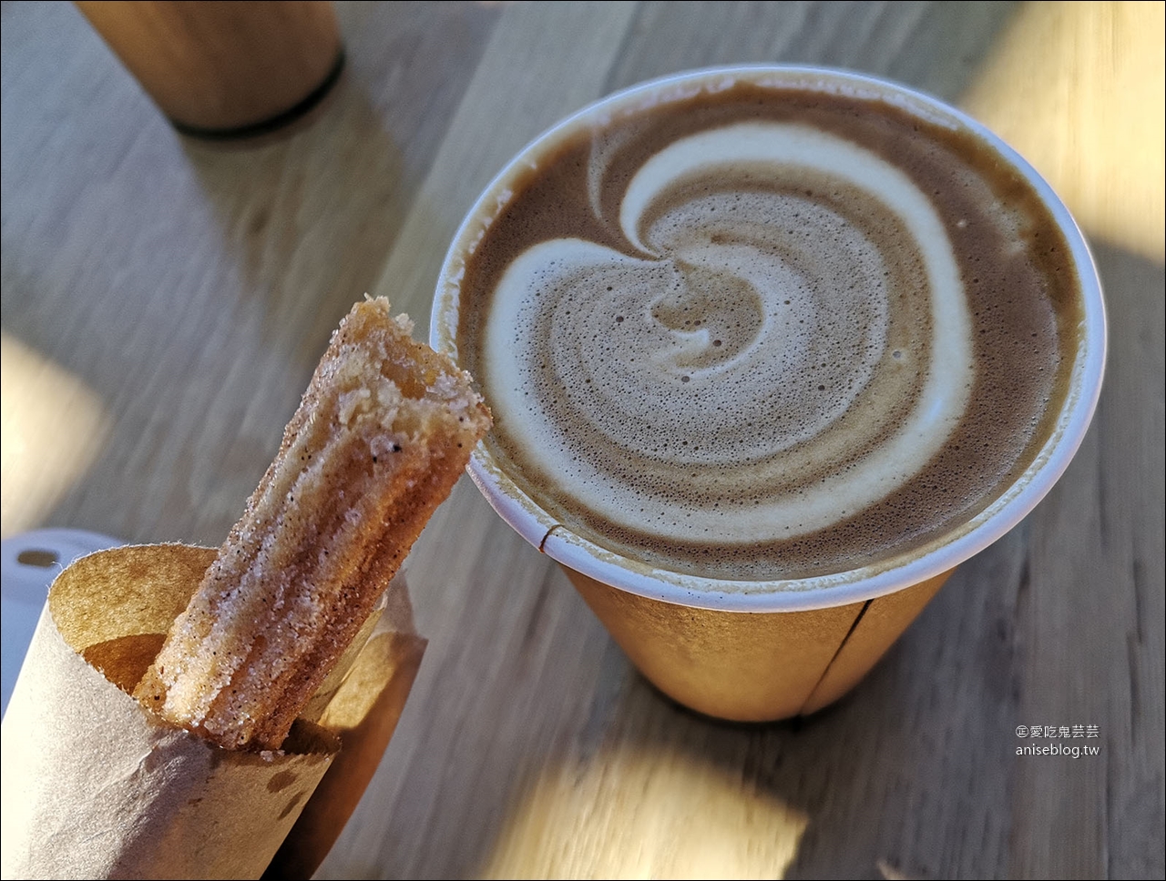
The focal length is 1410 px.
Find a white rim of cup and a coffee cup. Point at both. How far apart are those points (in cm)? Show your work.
White rim of cup: pixel (825, 582), depth ≈ 17.9 cm
Coffee cup: pixel (771, 365), depth ≈ 20.4 cm
Offset in the image plane ≈ 2.9 cm
Depth offset = 20.4 - 17.9 = 2.5 cm
Straight-line distance = sqrt(offset in the image plane^2 + depth offset^2) = sqrt(2.9^2 + 2.5^2) = 3.8 cm
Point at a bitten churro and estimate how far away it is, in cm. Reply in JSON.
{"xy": [320, 534], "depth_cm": 16.8}
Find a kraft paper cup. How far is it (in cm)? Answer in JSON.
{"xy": [771, 616], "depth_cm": 19.0}
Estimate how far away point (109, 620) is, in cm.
18.4
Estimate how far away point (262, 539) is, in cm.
17.1
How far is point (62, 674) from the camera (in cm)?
17.3
